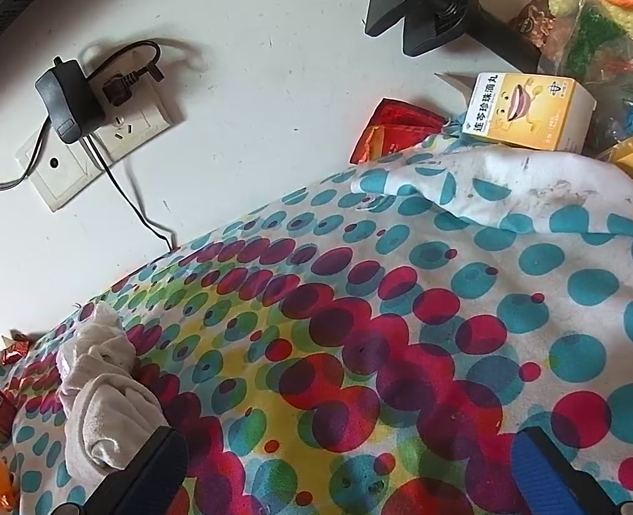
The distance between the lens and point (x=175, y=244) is 0.404 metres.
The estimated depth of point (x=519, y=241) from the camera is 0.191 metres.
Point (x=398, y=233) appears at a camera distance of 0.244 metres.
